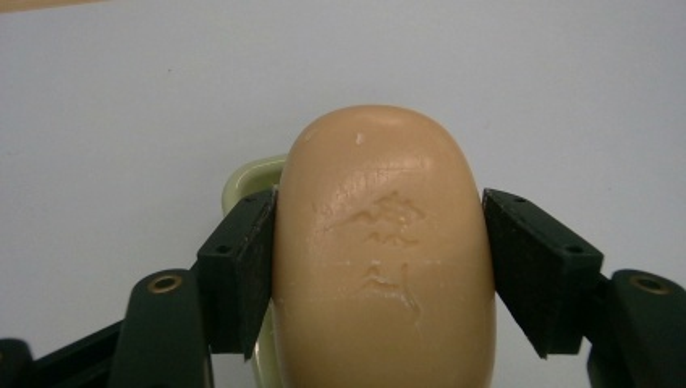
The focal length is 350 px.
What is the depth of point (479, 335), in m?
0.078
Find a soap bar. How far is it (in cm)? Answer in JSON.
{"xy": [384, 309], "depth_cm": 7.4}
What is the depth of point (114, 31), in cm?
25.1
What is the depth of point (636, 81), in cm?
26.1
